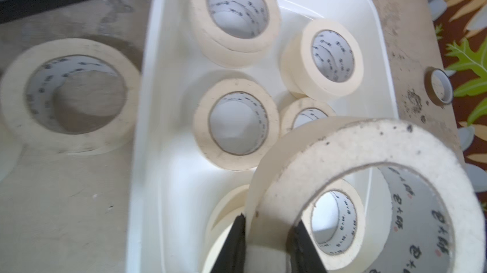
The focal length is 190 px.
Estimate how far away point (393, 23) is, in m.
0.499
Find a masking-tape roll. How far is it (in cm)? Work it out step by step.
Location: (39, 71)
Endpoints: (63, 153), (73, 38)
Apparent size = √((73 − 63)² + (153 − 38)²) = 115 px
Real size ≈ 11.4 cm
Depth = focal length × real size ÷ apparent size = 190 × 11.4 ÷ 115 = 18.8 cm
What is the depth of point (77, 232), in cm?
20.6
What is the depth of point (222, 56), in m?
0.246
